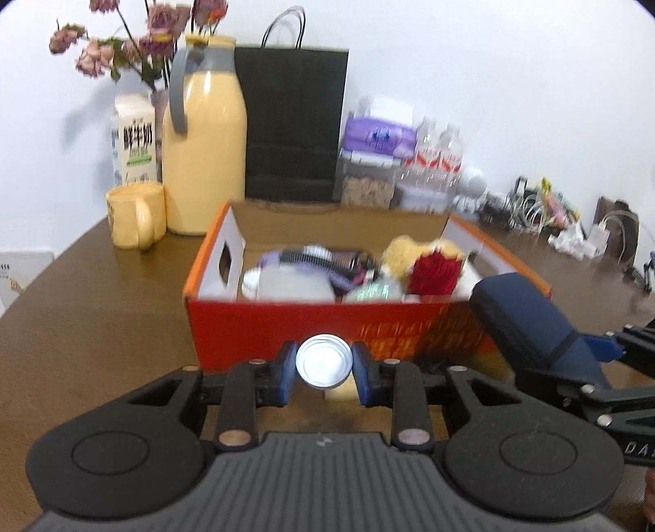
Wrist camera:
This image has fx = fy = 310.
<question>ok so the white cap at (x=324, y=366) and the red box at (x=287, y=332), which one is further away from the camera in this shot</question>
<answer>The red box.</answer>
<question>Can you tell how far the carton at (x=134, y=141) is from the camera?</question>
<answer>425 mm.</answer>
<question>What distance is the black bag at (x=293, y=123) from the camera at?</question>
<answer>518 mm.</answer>
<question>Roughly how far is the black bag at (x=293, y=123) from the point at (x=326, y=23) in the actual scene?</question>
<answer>277 mm.</answer>
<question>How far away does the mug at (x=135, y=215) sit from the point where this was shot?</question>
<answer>362 mm.</answer>
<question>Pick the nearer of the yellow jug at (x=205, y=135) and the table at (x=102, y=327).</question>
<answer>The table.</answer>
